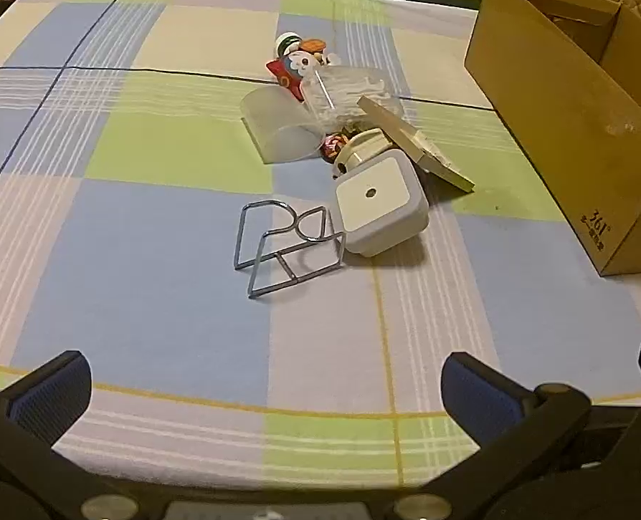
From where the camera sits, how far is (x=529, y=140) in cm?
47.8

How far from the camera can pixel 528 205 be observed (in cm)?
43.7

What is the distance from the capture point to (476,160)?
46.9cm

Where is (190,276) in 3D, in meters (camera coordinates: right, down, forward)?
(-0.080, 0.010, 0.326)

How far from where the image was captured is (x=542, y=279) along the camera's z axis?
0.38 m

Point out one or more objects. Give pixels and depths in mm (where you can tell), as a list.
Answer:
- bent wire rack (289, 242)
- small figurine (297, 58): 465 mm
- translucent cup (275, 126): 422 mm

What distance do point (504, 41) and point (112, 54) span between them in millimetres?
407

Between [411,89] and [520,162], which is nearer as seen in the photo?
[520,162]

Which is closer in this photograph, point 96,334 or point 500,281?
point 96,334

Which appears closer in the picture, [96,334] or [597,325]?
[96,334]

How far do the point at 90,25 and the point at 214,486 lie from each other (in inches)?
20.51

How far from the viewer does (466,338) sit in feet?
1.08

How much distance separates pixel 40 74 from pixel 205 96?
0.565 ft

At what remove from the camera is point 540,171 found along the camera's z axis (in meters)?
0.47

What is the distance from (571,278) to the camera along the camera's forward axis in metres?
0.38

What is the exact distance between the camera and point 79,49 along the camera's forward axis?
493 mm

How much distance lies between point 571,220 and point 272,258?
26.1 centimetres

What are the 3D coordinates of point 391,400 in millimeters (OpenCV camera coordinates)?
(40, 78, 291)
